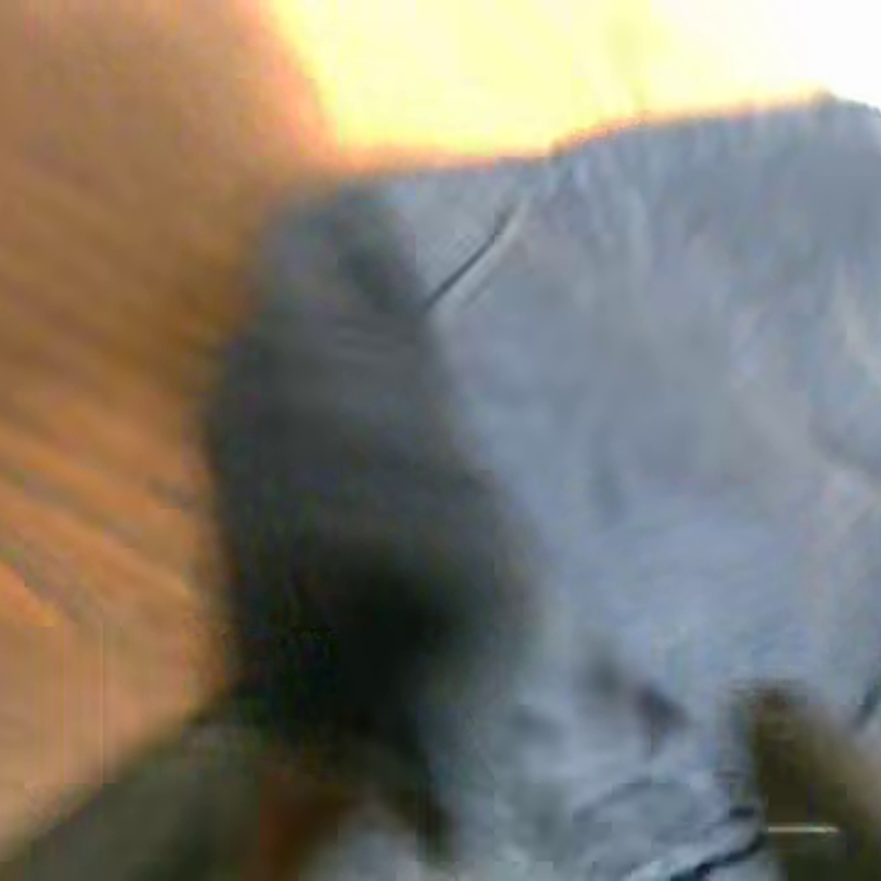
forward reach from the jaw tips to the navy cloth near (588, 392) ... 6.8 inches
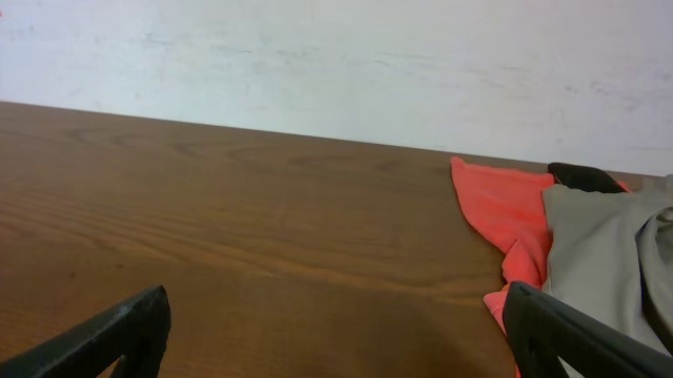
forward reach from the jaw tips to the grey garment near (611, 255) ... 6.7 inches
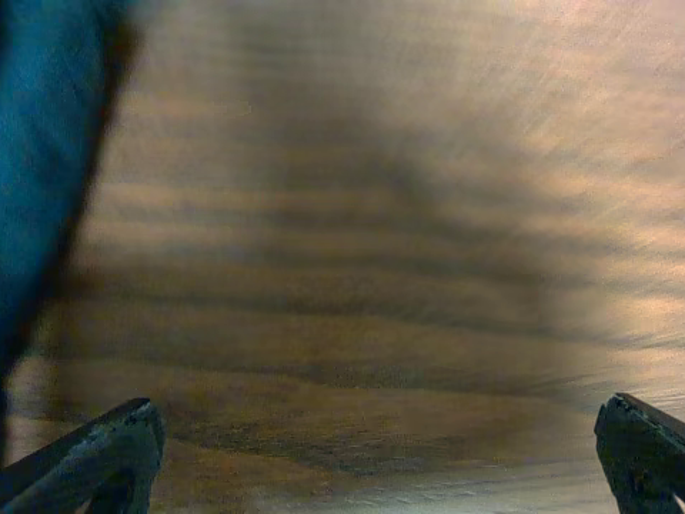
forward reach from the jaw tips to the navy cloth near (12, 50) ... 1.9 inches
